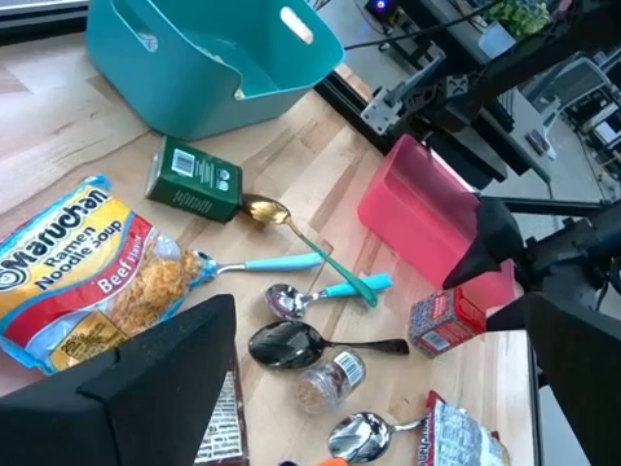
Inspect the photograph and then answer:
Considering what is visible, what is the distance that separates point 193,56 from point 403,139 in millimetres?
391

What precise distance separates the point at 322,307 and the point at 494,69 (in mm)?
410

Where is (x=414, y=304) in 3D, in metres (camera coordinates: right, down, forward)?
(0.136, 0.094, 0.536)

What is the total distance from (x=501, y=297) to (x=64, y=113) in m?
0.565

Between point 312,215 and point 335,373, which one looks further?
point 312,215

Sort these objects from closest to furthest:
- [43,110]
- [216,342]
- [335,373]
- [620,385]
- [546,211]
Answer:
[620,385] < [216,342] < [335,373] < [43,110] < [546,211]

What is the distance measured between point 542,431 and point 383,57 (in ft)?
10.943

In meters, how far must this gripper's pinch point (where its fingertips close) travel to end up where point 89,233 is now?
0.256

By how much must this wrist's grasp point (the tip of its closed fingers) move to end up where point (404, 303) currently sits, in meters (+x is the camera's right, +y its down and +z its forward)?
(0.101, 0.070, 0.418)

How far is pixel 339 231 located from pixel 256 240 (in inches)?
5.10

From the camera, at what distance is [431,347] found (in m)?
0.488

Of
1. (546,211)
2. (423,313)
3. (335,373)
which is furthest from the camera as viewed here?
(546,211)

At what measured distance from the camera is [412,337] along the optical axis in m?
0.494

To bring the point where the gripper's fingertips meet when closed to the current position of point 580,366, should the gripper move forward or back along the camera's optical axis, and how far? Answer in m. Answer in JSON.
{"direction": "back", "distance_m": 0.026}

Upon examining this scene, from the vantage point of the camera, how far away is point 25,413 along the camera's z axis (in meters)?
0.049

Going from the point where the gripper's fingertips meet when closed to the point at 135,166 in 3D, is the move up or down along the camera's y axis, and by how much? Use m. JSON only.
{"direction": "up", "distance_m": 0.082}

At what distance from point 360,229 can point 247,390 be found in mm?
278

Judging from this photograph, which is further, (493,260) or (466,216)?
(466,216)

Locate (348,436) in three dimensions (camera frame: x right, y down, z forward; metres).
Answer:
(0.034, 0.179, 0.364)

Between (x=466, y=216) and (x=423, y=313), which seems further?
(x=466, y=216)

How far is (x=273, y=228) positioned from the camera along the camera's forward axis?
0.466m

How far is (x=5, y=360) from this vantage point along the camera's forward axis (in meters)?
0.269

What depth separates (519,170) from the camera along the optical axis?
1.124 m

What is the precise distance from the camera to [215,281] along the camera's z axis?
0.385 meters

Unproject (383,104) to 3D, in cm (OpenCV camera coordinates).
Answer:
(13.8, -24.1, 77.8)

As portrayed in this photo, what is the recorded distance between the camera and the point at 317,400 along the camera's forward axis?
346 millimetres

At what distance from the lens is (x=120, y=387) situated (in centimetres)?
6.4
